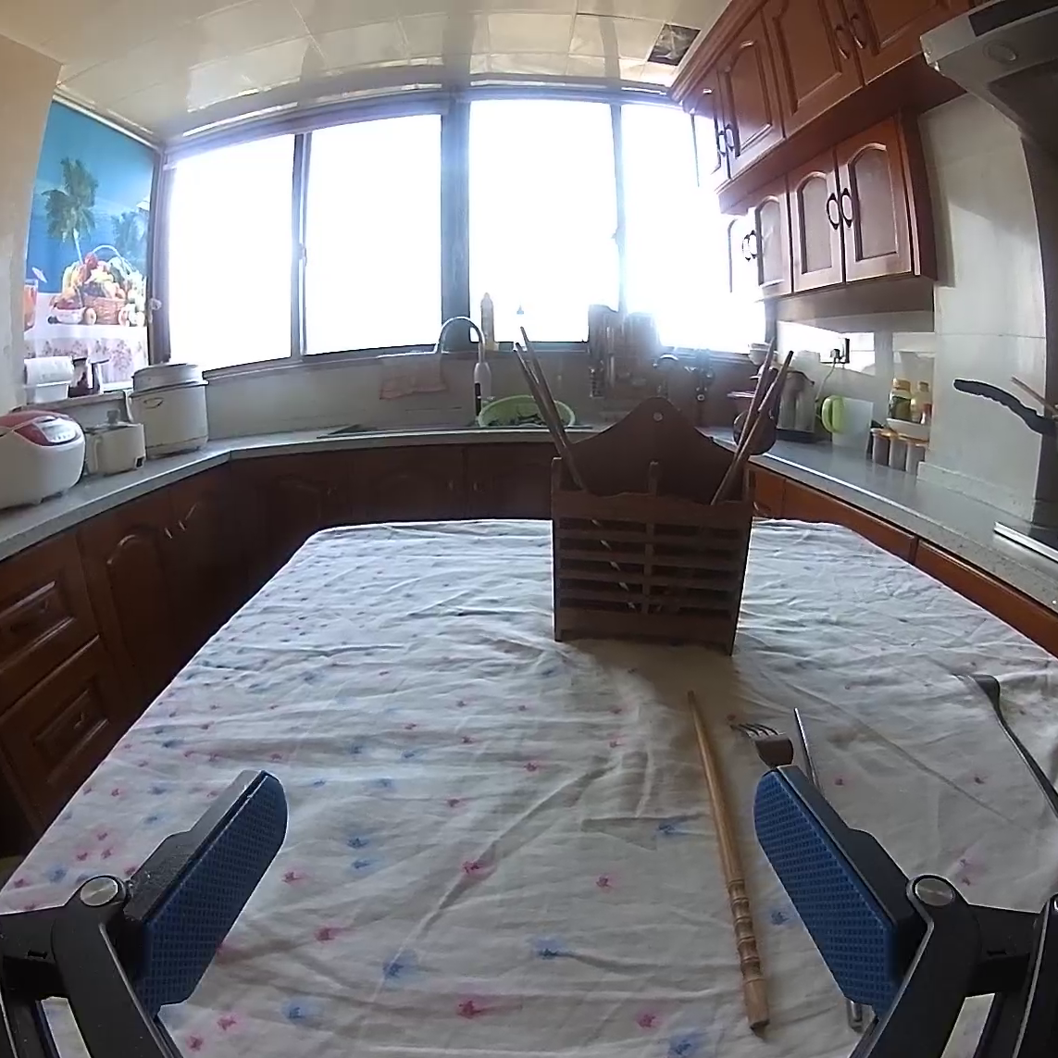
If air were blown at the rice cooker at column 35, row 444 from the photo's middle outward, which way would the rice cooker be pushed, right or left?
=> left
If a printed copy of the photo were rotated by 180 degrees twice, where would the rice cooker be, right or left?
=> left
